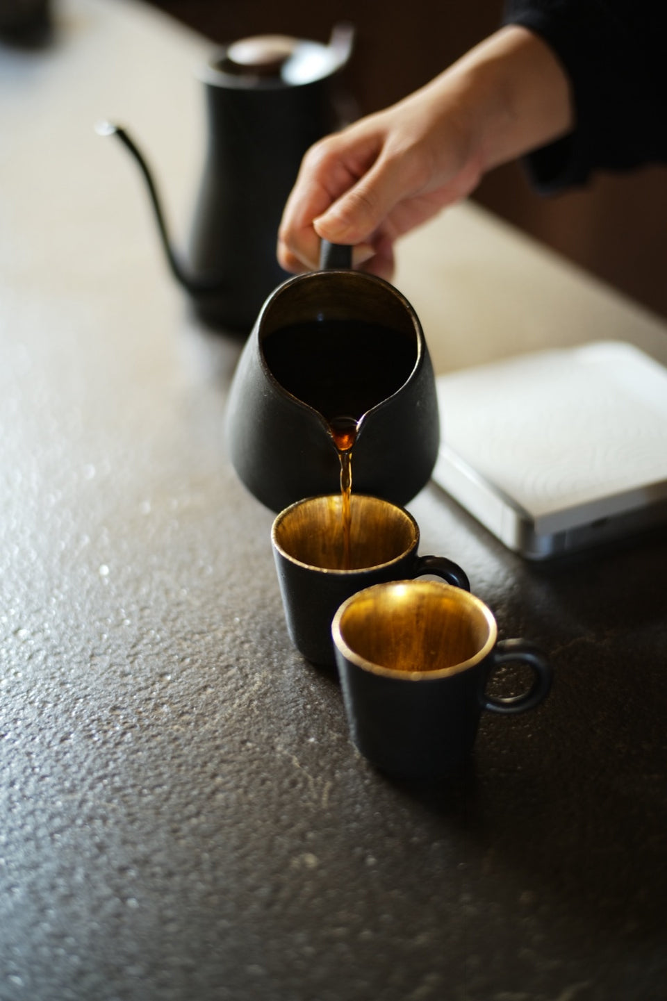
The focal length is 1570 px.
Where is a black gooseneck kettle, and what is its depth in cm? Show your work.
Location: (249, 165)
Edge pixels: (201, 318), (292, 39)
Size in pixels = √((292 - 201)² + (318 - 39)²) = 293 px
Real size ≈ 16.8 cm
Distance from the camera = focal length · real size / size in pixels = 1570 · 16.8 / 293 = 90.0 cm
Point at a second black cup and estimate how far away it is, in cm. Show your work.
Location: (342, 569)
Edge pixels: (281, 594), (415, 524)
Size in pixels = √((415 - 281)² + (594 - 524)²) = 151 px
Real size ≈ 6.6 cm
Distance from the camera = focal length · real size / size in pixels = 1570 · 6.6 / 151 = 68.6 cm
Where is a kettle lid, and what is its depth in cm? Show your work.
Location: (283, 59)
Edge pixels: (212, 68), (351, 50)
Size in pixels = √((351 - 212)² + (68 - 50)²) = 140 px
Real size ≈ 8.1 cm
Distance from the camera = focal length · real size / size in pixels = 1570 · 8.1 / 140 = 90.8 cm
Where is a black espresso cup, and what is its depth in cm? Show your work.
Location: (424, 673)
Edge pixels: (347, 599), (476, 725)
Size in pixels = √((476 - 347)² + (725 - 599)²) = 180 px
Real size ≈ 7.2 cm
Distance from the camera = focal length · real size / size in pixels = 1570 · 7.2 / 180 = 62.8 cm
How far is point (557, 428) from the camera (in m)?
0.796
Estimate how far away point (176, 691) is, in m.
0.685
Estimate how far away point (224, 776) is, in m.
0.645
